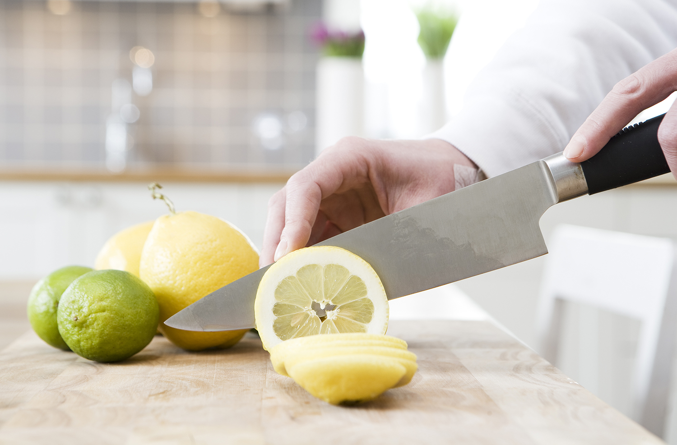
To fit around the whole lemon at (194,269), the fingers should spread 6.5 cm.
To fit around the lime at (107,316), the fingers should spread 5.3 cm.
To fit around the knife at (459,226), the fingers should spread 4.6 cm.
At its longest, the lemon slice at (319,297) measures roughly 6.9 cm.
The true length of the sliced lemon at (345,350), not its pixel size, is 6.7 cm.
